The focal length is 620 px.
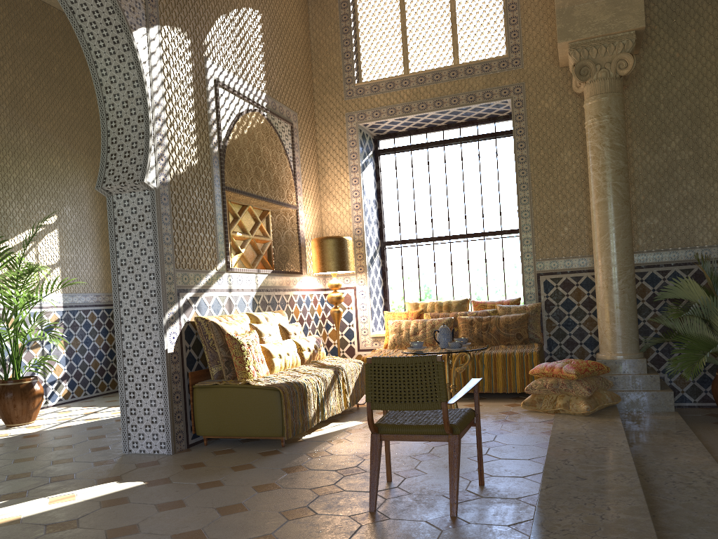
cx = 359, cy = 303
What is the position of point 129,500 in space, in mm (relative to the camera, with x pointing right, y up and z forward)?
(-2057, -1759, 5560)

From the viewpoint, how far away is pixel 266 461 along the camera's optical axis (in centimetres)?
666

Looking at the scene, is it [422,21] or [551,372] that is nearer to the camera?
[551,372]

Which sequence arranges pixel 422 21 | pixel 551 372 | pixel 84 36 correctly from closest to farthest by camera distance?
1. pixel 84 36
2. pixel 551 372
3. pixel 422 21

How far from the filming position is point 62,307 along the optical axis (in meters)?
12.3

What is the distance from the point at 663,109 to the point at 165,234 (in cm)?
792

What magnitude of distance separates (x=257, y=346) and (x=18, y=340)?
237 inches

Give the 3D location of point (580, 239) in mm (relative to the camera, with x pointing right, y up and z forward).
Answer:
(3695, 1077, 10371)

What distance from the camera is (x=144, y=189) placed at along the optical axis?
23.8 feet

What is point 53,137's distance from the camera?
12356mm

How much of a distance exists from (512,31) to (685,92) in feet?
9.74

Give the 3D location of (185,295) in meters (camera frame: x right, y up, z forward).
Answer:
(-2.15, 0.11, 7.68)

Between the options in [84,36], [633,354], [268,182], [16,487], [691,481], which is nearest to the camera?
[691,481]

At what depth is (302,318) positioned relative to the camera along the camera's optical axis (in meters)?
10.9

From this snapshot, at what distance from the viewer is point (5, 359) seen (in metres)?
10.2

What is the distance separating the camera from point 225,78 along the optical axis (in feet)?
29.1

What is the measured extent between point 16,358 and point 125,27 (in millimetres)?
6018

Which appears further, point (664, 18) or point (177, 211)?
point (664, 18)

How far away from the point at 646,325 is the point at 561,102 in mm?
3955

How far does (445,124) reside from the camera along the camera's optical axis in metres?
12.0

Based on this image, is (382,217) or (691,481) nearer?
(691,481)

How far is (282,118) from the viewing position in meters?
10.5

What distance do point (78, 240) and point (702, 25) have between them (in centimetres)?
1197
